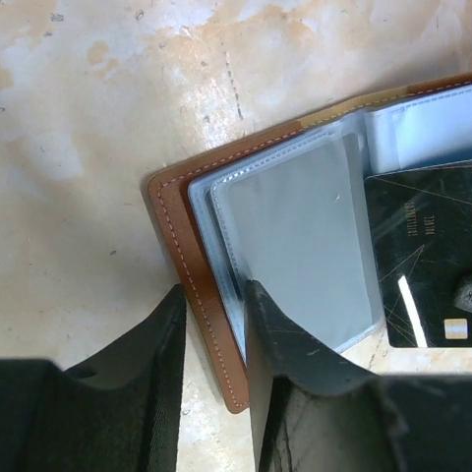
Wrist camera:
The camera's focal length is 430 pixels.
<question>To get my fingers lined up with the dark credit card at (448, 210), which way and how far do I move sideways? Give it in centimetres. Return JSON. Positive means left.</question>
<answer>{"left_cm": -8.6}</answer>
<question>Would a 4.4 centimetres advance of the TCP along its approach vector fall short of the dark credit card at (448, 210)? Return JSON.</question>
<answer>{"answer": false}</answer>
